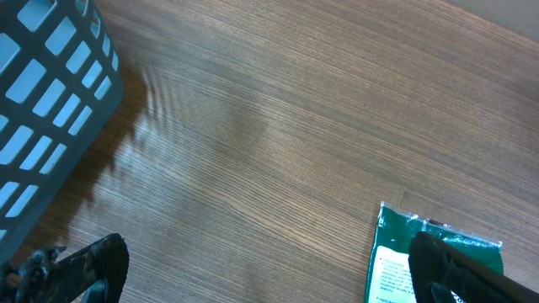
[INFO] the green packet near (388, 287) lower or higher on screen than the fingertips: lower
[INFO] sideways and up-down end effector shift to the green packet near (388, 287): 11 centimetres right, 16 centimetres down
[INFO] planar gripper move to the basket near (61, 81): 14 centimetres left, 3 centimetres up
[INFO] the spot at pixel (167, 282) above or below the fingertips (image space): below
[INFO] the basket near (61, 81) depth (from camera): 19 centimetres
